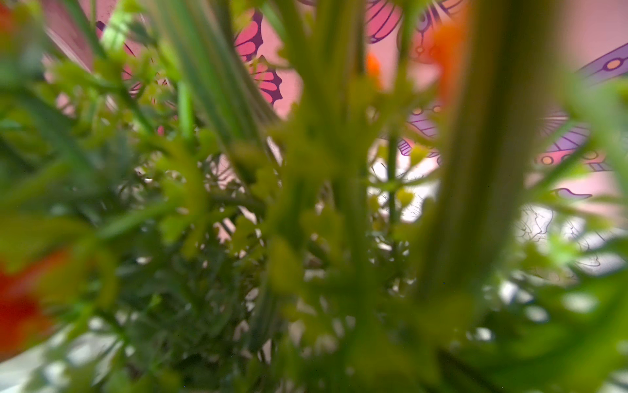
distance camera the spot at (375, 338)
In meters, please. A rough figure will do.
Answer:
roughly 0.07 meters
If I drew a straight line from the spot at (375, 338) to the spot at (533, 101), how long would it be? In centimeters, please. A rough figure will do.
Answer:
roughly 7 centimeters
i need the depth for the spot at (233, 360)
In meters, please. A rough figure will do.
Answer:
roughly 0.09 meters
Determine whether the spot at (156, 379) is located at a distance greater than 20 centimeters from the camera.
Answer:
no
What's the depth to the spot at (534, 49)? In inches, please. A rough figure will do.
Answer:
roughly 2 inches
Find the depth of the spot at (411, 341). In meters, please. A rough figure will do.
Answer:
roughly 0.06 meters
